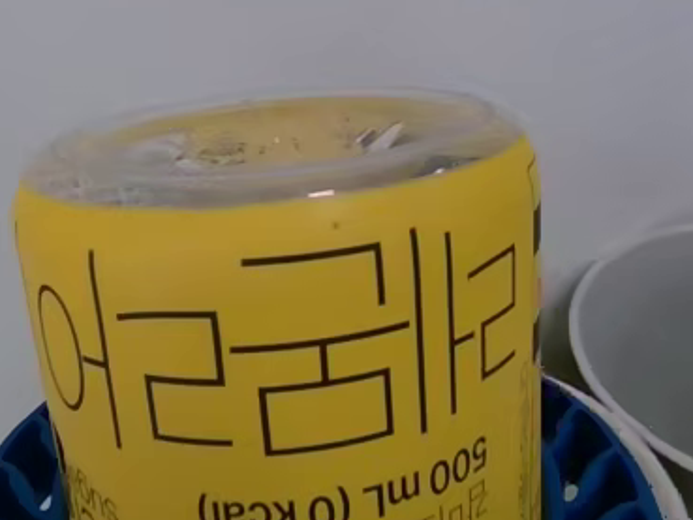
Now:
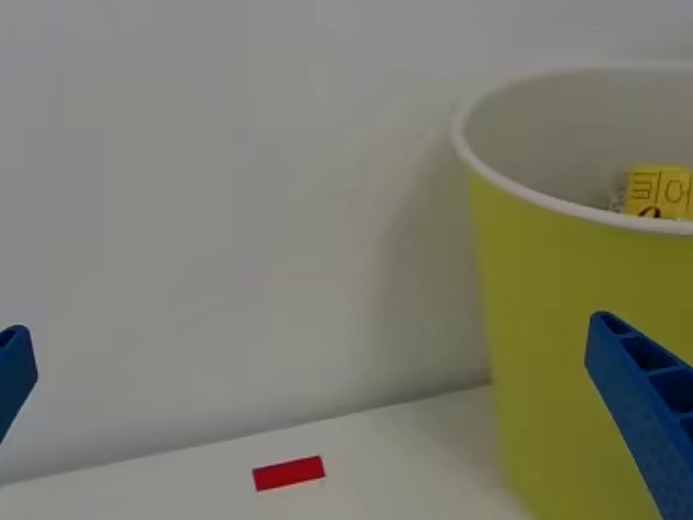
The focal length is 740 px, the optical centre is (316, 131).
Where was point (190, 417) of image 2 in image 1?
out of view
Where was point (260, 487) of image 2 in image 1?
out of view
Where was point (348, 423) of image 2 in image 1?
out of view
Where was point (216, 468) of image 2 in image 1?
out of view
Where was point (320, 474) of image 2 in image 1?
out of view
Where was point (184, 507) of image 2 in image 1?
out of view
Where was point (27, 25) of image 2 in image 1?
out of view
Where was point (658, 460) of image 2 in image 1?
on the gripper
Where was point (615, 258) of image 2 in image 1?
out of view
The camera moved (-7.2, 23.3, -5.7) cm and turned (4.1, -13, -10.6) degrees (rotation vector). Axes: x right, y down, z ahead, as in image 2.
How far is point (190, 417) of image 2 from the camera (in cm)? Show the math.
In image 1: out of view, so can't triangulate
Estimated depth ~ 50.5 cm
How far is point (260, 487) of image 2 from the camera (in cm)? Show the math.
In image 1: out of view, so can't triangulate
Estimated depth ~ 47.1 cm
